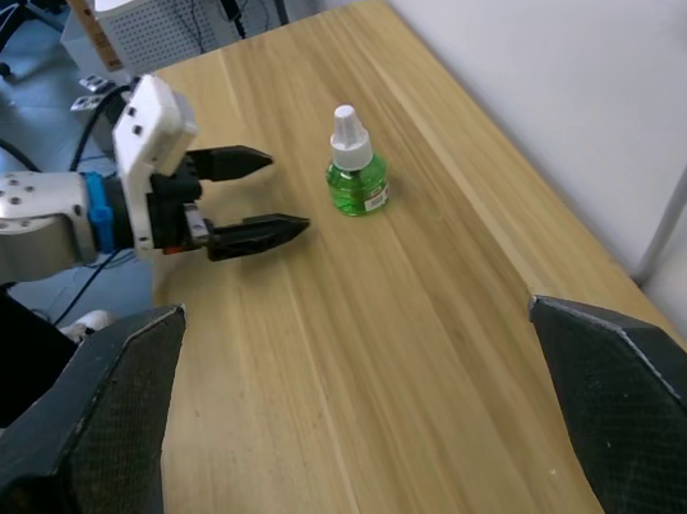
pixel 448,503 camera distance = 10.2in
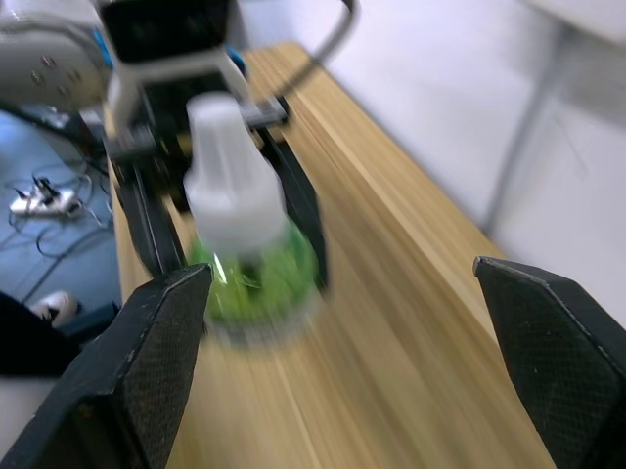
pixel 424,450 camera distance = 8.8in
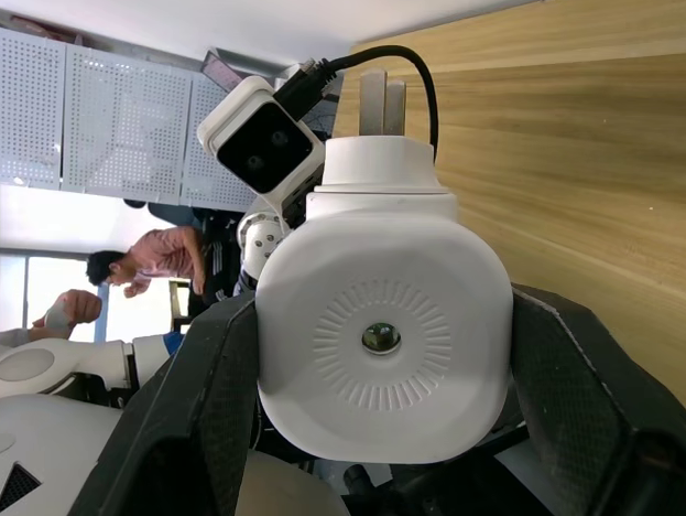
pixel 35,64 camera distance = 45.0in
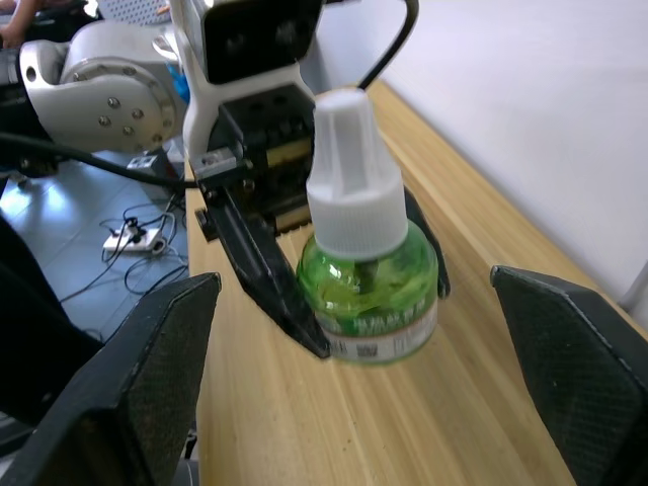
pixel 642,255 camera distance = 11.2in
